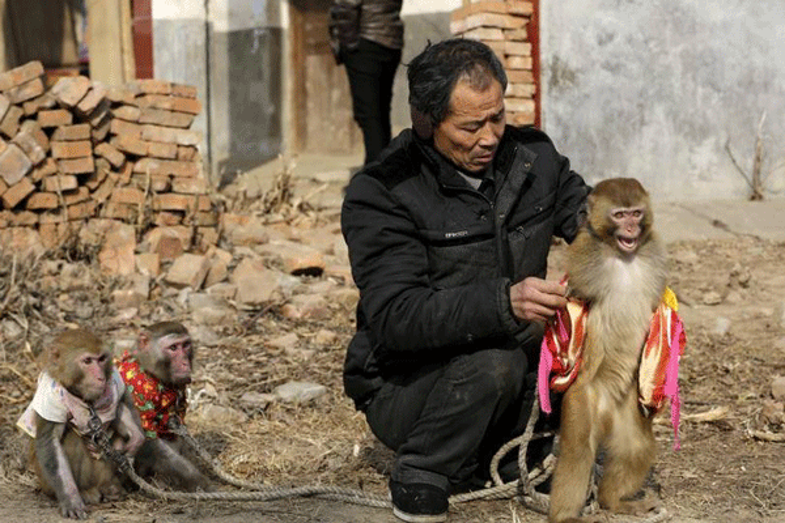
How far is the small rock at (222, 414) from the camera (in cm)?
570.7
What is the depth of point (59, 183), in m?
7.840
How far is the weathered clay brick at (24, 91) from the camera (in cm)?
778.5
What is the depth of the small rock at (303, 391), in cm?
592.2
